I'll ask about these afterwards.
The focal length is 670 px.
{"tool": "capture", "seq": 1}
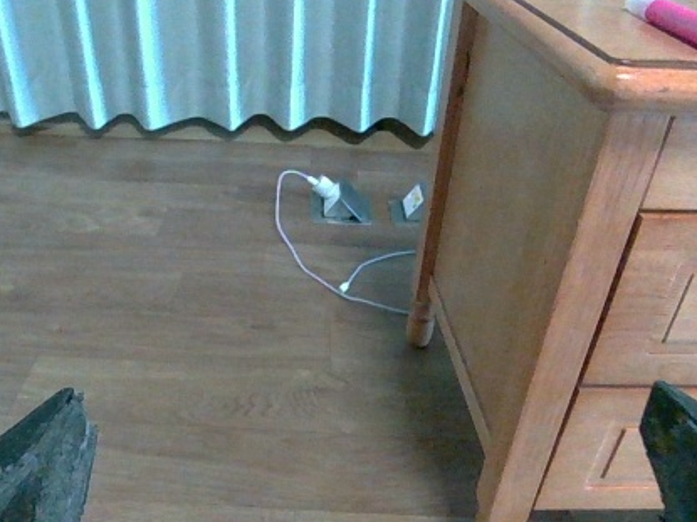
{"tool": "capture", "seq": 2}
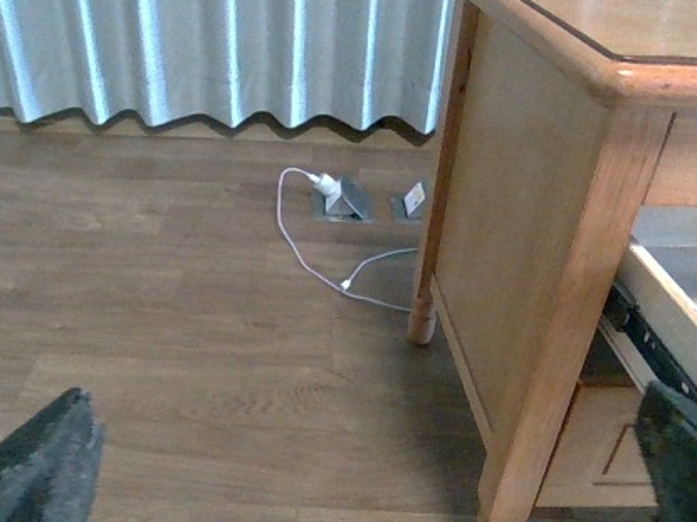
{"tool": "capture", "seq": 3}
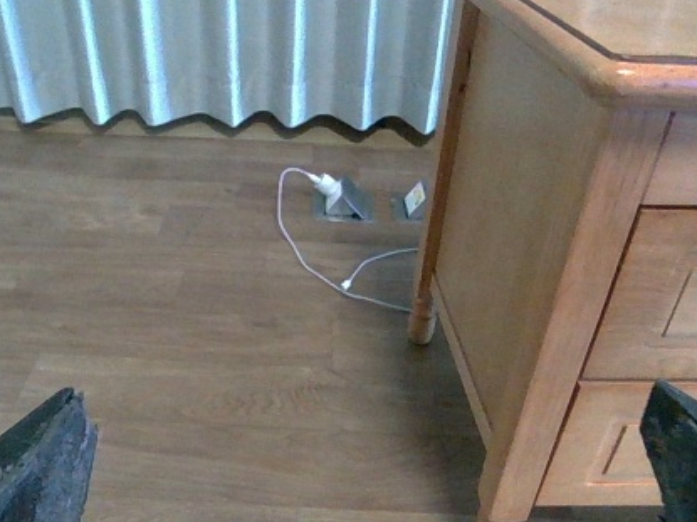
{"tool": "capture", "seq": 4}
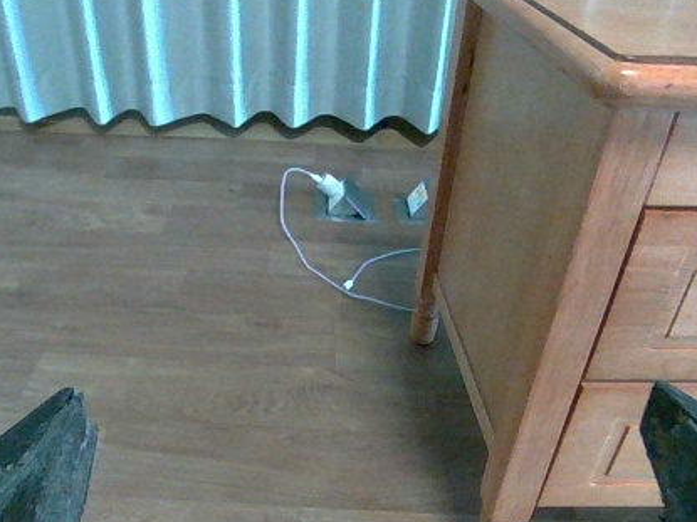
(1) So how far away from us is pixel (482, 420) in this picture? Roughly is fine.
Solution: The camera is 68 centimetres from pixel (482, 420).
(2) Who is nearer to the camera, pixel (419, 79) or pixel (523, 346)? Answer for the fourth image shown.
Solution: Pixel (523, 346) is closer.
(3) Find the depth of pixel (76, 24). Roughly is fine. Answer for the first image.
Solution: 140 centimetres, roughly.
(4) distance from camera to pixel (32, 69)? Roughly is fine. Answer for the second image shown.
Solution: Close to 148 centimetres.
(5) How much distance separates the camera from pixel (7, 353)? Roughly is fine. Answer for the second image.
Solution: That's 90 centimetres.
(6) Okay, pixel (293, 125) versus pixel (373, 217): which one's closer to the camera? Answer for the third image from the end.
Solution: Looks like pixel (373, 217).
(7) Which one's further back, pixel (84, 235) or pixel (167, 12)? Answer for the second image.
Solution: Pixel (167, 12) is deeper.
